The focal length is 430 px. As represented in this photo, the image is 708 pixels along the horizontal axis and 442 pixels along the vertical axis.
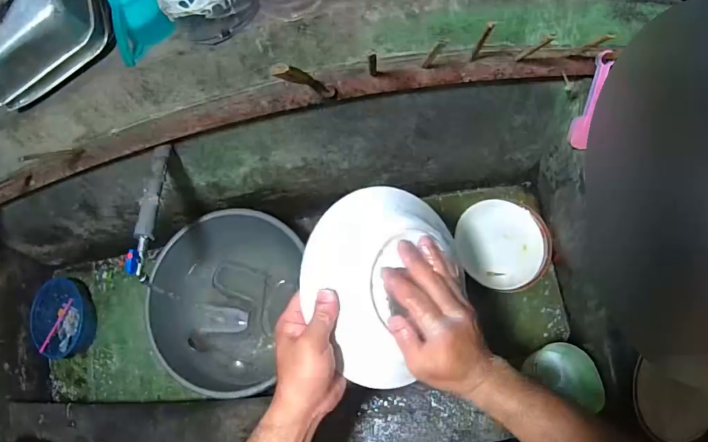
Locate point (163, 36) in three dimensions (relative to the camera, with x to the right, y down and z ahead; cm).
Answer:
(-25.0, -24.4, 48.5)

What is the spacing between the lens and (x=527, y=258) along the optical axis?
0.888 meters

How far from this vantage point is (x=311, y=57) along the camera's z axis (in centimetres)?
54.4

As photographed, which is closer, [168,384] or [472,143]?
[472,143]

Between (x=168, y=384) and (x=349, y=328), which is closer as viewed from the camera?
(x=349, y=328)

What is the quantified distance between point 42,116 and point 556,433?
804mm

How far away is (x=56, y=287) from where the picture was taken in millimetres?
1014

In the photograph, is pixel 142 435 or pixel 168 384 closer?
pixel 142 435

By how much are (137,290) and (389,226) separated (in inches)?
32.96

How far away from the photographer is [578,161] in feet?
2.285

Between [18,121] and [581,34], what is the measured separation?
0.875 meters

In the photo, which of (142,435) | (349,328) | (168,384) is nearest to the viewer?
(349,328)

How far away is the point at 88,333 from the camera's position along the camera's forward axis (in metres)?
0.980

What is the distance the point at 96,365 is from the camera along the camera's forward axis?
0.950 metres

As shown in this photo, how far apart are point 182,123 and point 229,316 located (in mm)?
462

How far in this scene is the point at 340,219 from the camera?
17.75 inches

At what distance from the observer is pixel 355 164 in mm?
813

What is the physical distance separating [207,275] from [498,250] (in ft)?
2.121

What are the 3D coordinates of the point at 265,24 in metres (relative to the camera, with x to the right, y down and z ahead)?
(-0.111, -0.243, 0.483)

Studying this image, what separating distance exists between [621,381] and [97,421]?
1.014 metres

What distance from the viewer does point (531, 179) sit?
0.937 meters

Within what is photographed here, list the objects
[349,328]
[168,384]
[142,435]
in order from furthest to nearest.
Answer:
[168,384]
[142,435]
[349,328]

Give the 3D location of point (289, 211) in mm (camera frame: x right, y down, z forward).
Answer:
(-139, -22, 919)
